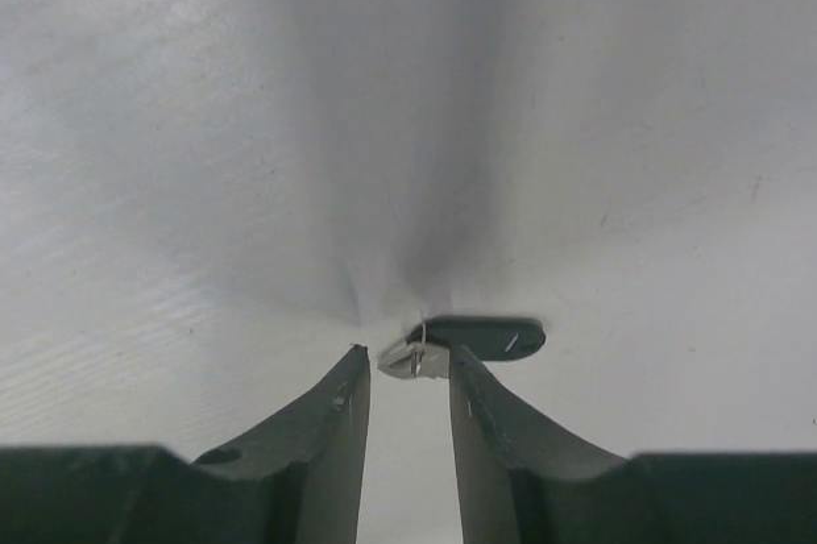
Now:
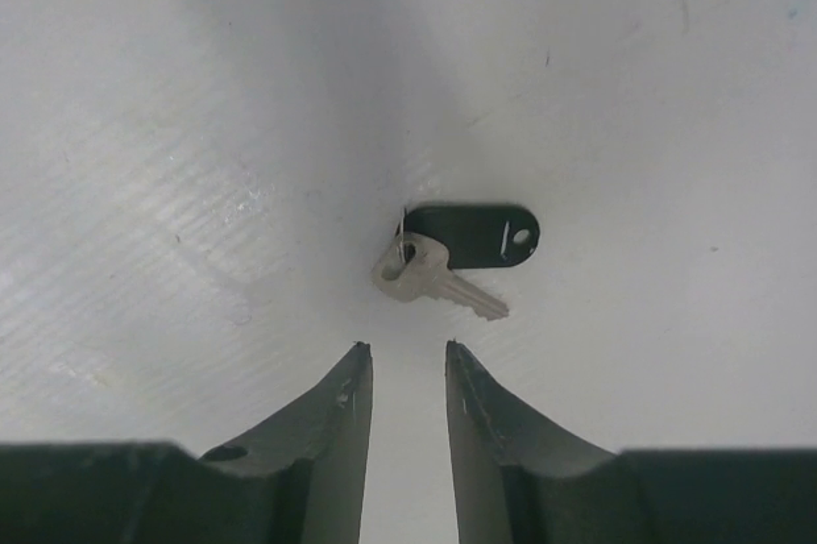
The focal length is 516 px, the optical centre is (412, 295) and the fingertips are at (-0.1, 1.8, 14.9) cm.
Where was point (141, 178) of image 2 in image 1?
[156, 289]
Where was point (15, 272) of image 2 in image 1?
[15, 348]
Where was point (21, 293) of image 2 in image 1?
[22, 362]
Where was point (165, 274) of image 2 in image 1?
[174, 354]
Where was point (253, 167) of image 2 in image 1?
[275, 285]
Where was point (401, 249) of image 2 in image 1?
[410, 346]
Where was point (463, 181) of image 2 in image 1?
[482, 298]
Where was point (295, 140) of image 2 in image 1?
[323, 267]
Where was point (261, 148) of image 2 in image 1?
[286, 271]
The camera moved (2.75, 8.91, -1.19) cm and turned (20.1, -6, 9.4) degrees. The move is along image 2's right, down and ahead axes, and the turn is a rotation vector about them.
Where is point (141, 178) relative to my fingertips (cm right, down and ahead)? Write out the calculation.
Same point in image 1: (156, 289)
Lens distortion: small
With the camera's turn undone = (156, 289) rotated by (-20.1, 6, -9.4) degrees = (222, 512)
Parallax in y = 512 - 178 = 334 px
Pixels from centre = 512 - 295 = 217 px
Depth = (focal length × move down - pixels from centre × move ahead) / parallax = (516 × 8.91 - 217 × (-1.19)) / 334 = (4597.56 - (-258.23)) / 334 = 4855.79 / 334 = 14.5 cm
Right of the camera = (x - centre x) × depth / focal length = (141 - 412) × 14.5 / 516 = -7.6 cm
Down from the camera = (y - centre y) × depth / focal length = (178 - 295) × 14.5 / 516 = -3.3 cm
Offset = (right, down, depth) - fingertips = (-7.6, -3.3, 14.5) - (-0.1, 1.8, 14.9) = (-7.5, -5.1, -0.4) cm
Between the fingers? no
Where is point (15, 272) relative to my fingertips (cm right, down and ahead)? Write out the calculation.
Same point in image 1: (15, 348)
Lens distortion: small
With the camera's turn undone = (15, 348) rotated by (-20.1, 6, -9.4) degrees = (82, 600)
Parallax in y = 600 - 272 = 328 px
Pixels from centre = 600 - 295 = 305 px
Depth = (focal length × move down - pixels from centre × move ahead) / parallax = (516 × 8.91 - 305 × (-1.19)) / 328 = (4597.56 - (-362.95)) / 328 = 4960.51 / 328 = 15.1 cm
Right of the camera ≈ -11.8 cm
Down from the camera ≈ -0.7 cm
Offset = (right, down, depth) - fingertips = (-11.8, -0.7, 15.1) - (-0.1, 1.8, 14.9) = (-11.7, -2.5, 0.2) cm
Between the fingers? no
